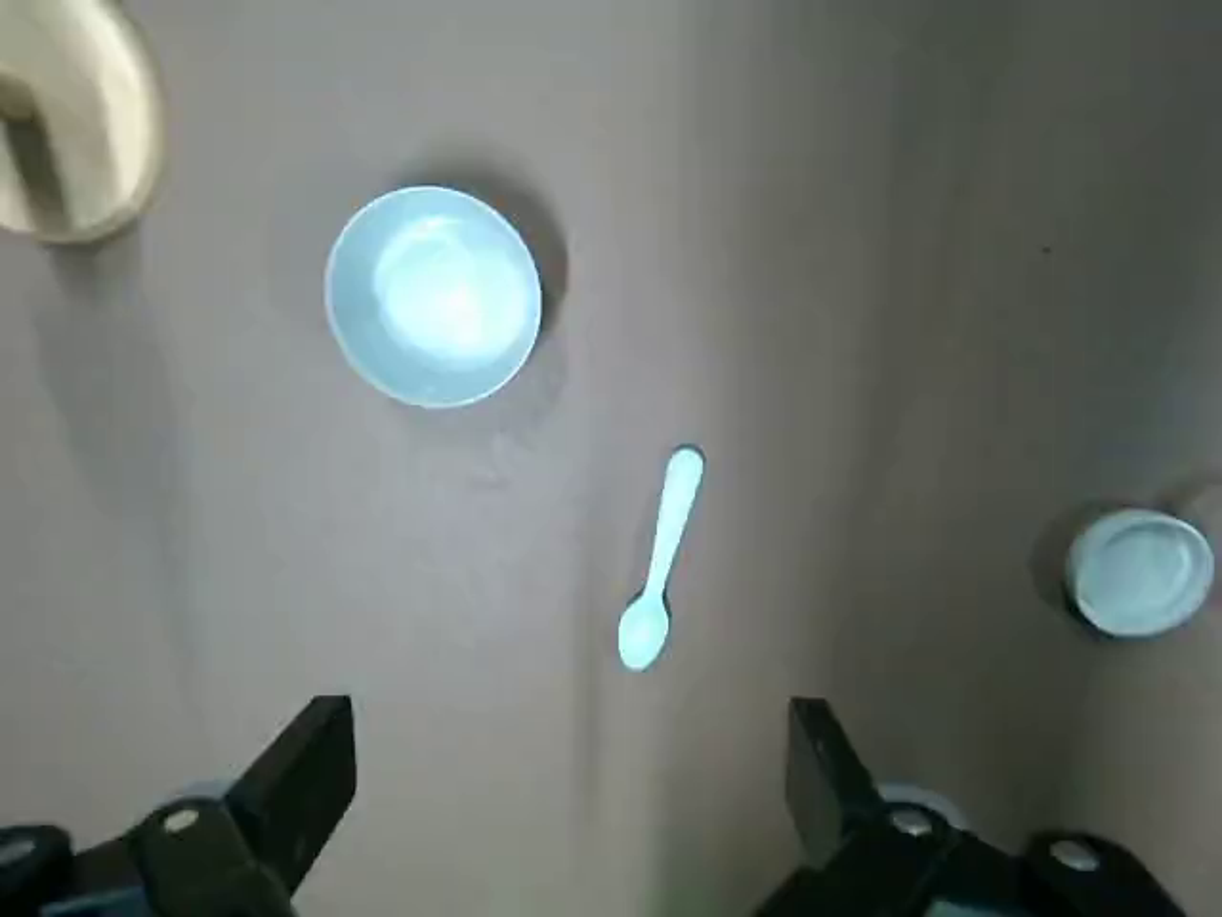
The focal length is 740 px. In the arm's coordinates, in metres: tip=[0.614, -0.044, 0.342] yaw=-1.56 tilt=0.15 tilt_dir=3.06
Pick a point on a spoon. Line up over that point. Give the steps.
Spoon: pixel (646, 619)
Where the gripper would land: (616, 406)
Error right in the image ≈ 0.019 m
Error up in the image ≈ -0.151 m
Image right, in the arm's axes = (cos(yaw), sin(yaw)) = (cos(-1.56), sin(-1.56)) = (0.011, -1.000)
Image up, in the arm's axes = (-sin(yaw), cos(yaw)) = (1.000, 0.011)
Move = error right × image right + error up × image up = 0.019 × (0.011, -1.000) + (-0.151) × (1.000, 0.011) = (-0.151, -0.021) m
Target = tip + move = (0.614, -0.044) + (-0.151, -0.021) = (0.463, -0.065) m
Distance to move = √((-0.151)² + (-0.021)²) = 0.152 m
Already lined up (within 0.02 m)? 0.152 ≥ 0.02, so no
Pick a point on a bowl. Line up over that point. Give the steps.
Bowl: pixel (434, 295)
Where the gripper would land: (616, 406)
Error right in the image ≈ -0.110 m
Error up in the image ≈ 0.070 m
Image right, in the arm's axes = (cos(yaw), sin(yaw)) = (cos(-1.56), sin(-1.56)) = (0.011, -1.000)
Image up, in the arm's axes = (-sin(yaw), cos(yaw)) = (1.000, 0.011)
Move = error right × image right + error up × image up = -0.110 × (0.011, -1.000) + 0.070 × (1.000, 0.011) = (0.069, 0.111) m
Target = tip + move = (0.614, -0.044) + (0.069, 0.111) = (0.683, 0.067) m
Distance to move = √(0.069² + 0.111²) = 0.131 m
Already lined up (within 0.02 m)? 0.131 ≥ 0.02, so no
